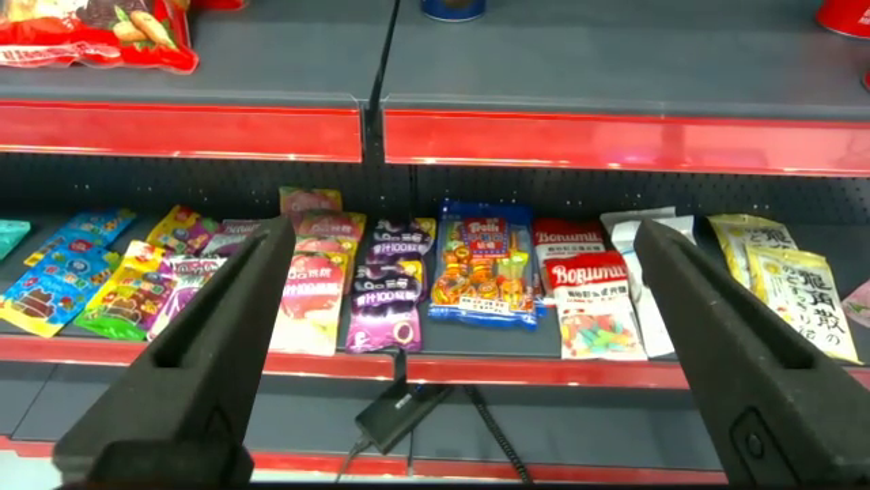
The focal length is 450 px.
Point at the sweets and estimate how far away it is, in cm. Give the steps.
Location: (476, 266)
Edges: (437, 261), (536, 268)
Span in pixels = sqrt((536 - 437)^2 + (268 - 261)^2) = 99 px
Actual span: about 15.8 cm
Distance from the camera = focal length * actual span / span in pixels = 450 * 15.8 / 99 = 71.8 cm
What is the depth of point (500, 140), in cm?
34.6
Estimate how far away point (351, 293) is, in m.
0.707
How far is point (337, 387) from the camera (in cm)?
100.4
